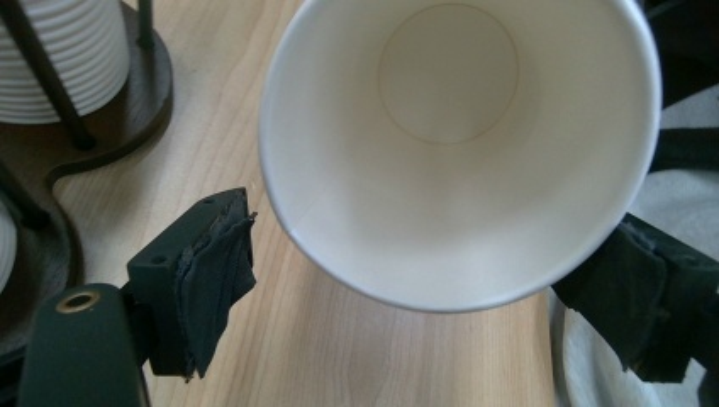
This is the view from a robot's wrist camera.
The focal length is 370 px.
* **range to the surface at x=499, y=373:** 21.4 cm
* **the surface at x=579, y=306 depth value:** 8.8 cm
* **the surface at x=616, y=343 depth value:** 7.7 cm
